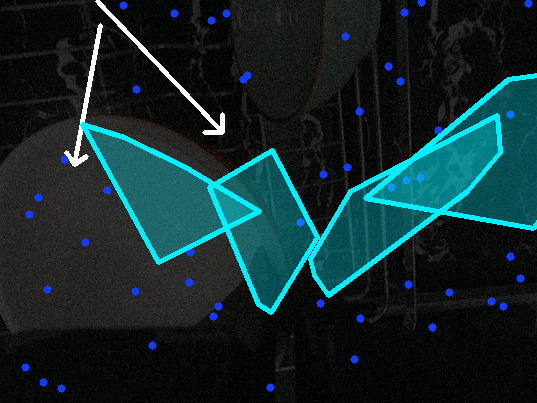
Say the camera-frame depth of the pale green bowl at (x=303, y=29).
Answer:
Somewhere near 21.9 cm.
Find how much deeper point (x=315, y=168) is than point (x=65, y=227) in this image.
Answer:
About 17.5 cm further away.
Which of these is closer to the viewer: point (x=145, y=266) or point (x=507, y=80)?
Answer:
The nearer one is point (x=145, y=266).
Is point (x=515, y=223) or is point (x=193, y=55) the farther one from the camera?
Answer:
Point (x=515, y=223), it's more distant.
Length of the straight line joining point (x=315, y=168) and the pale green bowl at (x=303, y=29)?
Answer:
That's roughly 14.1 cm.
